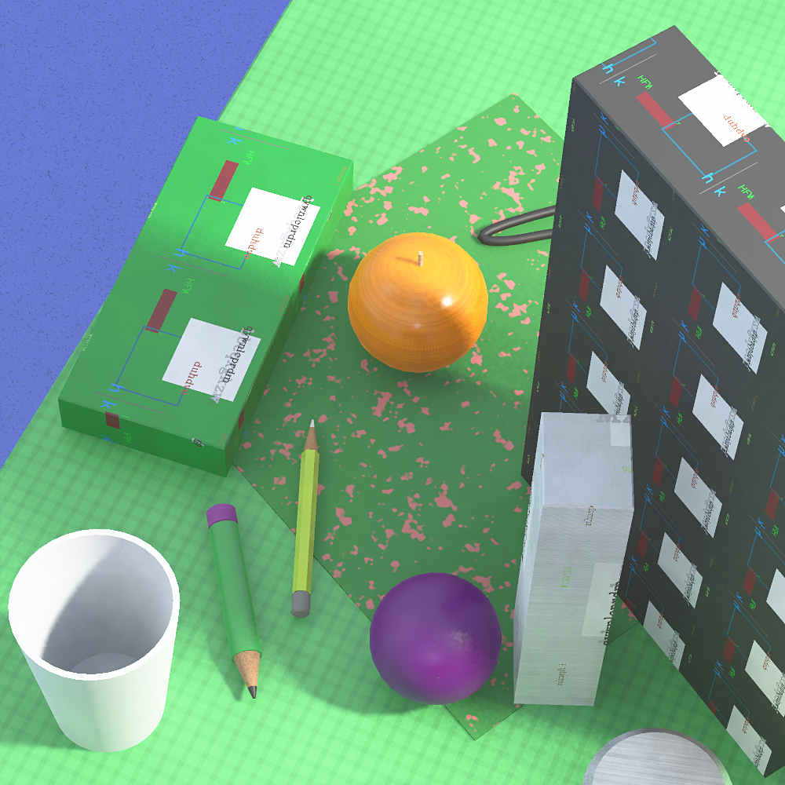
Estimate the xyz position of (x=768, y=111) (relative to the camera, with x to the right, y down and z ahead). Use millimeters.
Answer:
(214, -160, 1462)

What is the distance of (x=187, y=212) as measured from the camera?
1.376 m

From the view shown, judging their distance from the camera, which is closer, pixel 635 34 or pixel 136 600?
pixel 136 600

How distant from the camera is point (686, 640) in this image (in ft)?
4.067

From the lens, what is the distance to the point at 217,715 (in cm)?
124.9

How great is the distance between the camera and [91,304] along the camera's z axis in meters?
2.527

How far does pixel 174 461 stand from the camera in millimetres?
1324

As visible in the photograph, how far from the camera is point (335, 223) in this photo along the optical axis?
1.401 m

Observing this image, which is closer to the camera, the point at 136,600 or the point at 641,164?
the point at 641,164

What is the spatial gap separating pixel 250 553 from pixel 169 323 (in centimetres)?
13.2

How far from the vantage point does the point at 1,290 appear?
2.534 m

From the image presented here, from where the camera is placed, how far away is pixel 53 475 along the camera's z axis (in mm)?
1320

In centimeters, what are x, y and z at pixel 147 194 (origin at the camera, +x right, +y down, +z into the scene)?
(-24.8, -20.1, 260.2)

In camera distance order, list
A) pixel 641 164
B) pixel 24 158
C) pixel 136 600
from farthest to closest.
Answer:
pixel 24 158, pixel 136 600, pixel 641 164

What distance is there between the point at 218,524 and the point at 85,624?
0.300 ft

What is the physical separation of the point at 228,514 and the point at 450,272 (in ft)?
0.550

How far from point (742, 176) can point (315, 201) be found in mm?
395
